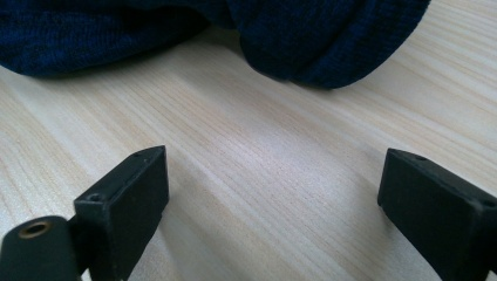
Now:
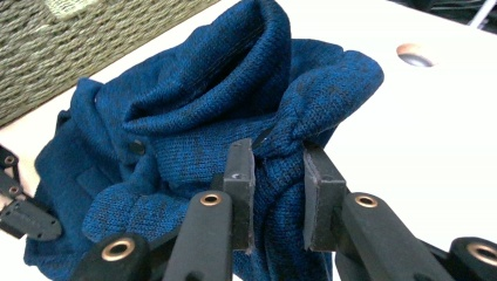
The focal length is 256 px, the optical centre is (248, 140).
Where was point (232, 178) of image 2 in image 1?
moved
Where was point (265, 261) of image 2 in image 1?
out of view
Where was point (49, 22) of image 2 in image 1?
out of view
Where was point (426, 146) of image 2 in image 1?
out of view
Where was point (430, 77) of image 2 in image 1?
out of view
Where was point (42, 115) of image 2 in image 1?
out of view
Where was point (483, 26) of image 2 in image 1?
out of view
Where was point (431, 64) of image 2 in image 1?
out of view
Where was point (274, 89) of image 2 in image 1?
out of view
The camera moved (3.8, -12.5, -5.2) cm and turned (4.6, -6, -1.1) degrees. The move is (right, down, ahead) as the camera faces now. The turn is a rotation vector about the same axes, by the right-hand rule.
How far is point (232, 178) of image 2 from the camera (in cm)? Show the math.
Same point in image 1: it moved, so can't triangulate
Depth by eye ≈ 7.4 cm
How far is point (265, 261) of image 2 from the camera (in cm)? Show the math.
Same point in image 1: out of view, so can't triangulate
Depth by eye ≈ 9.1 cm
